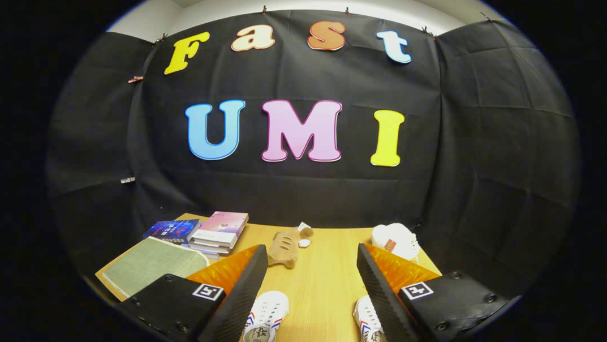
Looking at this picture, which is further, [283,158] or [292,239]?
[283,158]

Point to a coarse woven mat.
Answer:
(144,266)

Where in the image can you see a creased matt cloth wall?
[486,130]

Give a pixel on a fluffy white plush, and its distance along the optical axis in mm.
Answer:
[397, 238], 478 mm

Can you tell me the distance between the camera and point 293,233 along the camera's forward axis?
0.655 metres

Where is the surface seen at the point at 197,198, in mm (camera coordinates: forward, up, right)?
(939, -179, -612)

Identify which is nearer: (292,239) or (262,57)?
(292,239)

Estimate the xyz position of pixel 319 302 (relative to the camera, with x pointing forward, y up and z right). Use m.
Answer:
(0.361, -0.385, 0.034)

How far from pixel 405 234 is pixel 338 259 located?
0.244 metres

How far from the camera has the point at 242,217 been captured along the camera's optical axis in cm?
71.8

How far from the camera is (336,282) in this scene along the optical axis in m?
0.439

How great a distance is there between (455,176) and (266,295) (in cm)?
100.2

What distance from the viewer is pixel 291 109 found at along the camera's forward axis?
81.8 centimetres

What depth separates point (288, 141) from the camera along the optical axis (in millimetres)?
842

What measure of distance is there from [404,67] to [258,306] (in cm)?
133.0

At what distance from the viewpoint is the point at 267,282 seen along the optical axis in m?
0.444

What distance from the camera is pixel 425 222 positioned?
2.935ft

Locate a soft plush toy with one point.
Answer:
(287, 246)

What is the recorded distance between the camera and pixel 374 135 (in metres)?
0.838

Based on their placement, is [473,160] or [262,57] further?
[262,57]

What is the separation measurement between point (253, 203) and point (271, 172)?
0.208 meters
